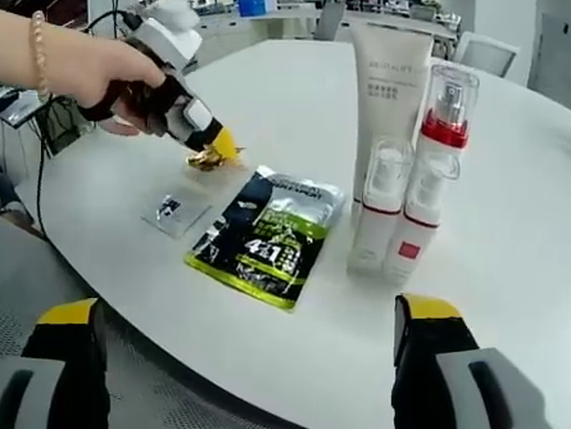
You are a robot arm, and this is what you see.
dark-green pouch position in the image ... 271,234
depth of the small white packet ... 29.6 cm.
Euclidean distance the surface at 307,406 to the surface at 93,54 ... 31.7 cm.
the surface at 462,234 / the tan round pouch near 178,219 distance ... Can't see any tan round pouch.
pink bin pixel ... Can't see any pink bin.
